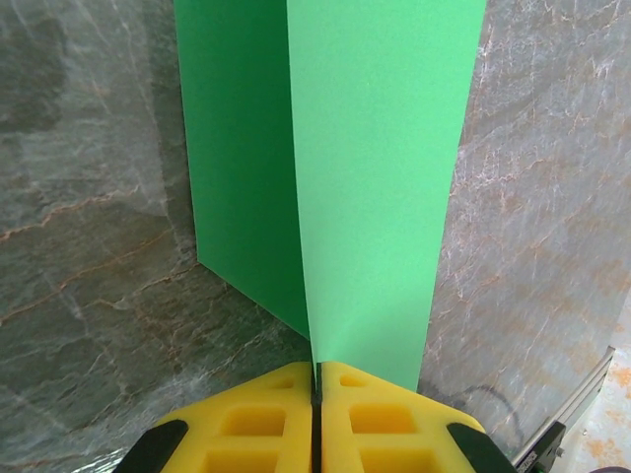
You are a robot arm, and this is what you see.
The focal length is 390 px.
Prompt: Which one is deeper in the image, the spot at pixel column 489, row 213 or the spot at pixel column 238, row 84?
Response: spot at pixel column 489, row 213

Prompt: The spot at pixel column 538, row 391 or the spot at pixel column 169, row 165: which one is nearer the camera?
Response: spot at pixel column 169, row 165

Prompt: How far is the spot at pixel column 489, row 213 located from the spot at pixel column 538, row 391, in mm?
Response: 260

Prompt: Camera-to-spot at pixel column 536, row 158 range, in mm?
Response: 191

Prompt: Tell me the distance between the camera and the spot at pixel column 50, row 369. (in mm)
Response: 75

